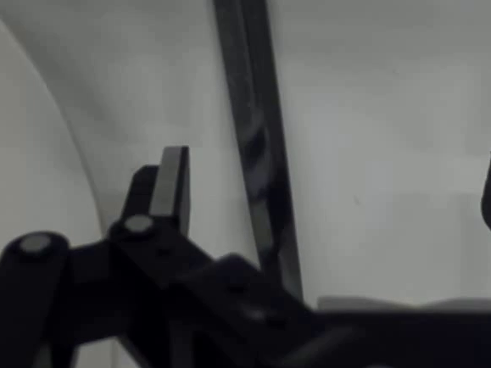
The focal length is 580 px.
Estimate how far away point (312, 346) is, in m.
0.08
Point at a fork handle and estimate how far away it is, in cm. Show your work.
Location: (248, 66)
Edges: (234, 127), (282, 120)
Span in pixels = sqrt((282 - 234)**2 + (127 - 120)**2) = 49 px
Actual span ~ 1.5 cm
Distance from the camera = focal length * actual span / span in pixels = 580 * 1.5 / 49 = 17.8 cm
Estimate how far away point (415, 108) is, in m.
0.17
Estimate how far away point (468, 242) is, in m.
0.18
